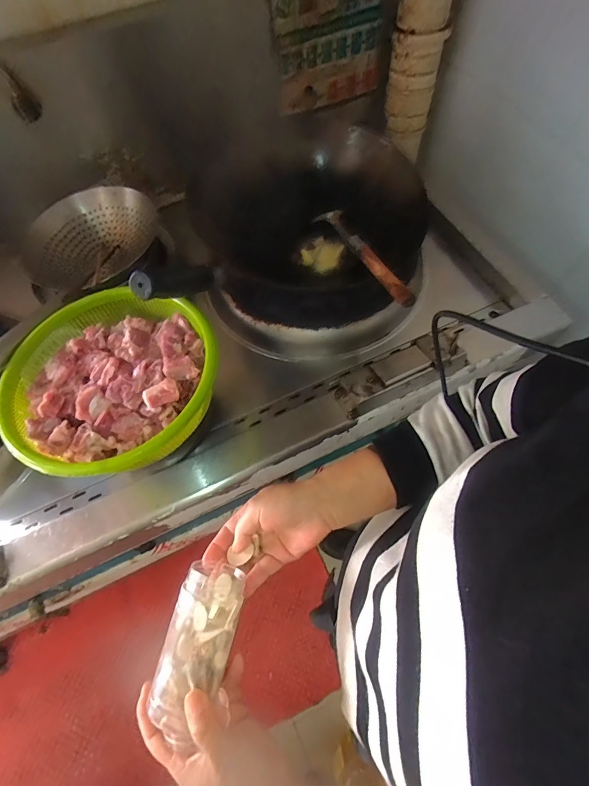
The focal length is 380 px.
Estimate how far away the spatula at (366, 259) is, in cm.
65.0
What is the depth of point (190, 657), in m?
0.300
